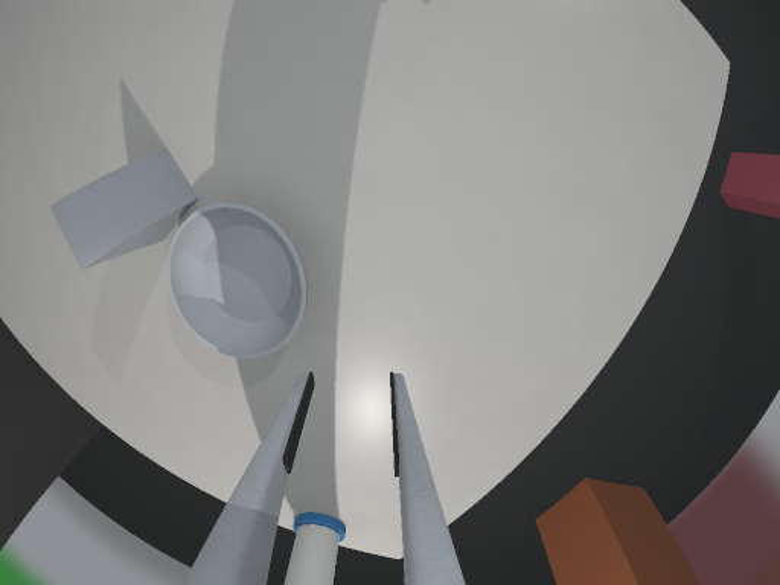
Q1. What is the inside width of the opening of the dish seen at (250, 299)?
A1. 0.139 metres

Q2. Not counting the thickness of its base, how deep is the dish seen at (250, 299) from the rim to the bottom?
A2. 0.034 metres

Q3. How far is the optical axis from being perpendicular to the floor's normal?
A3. 71 deg

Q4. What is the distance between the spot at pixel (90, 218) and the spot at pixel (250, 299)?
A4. 0.180 metres

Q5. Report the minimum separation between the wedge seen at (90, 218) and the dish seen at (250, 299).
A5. 0.020 metres

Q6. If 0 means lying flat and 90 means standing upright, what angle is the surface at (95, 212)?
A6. 59 deg

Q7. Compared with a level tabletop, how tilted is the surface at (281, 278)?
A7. 0 deg

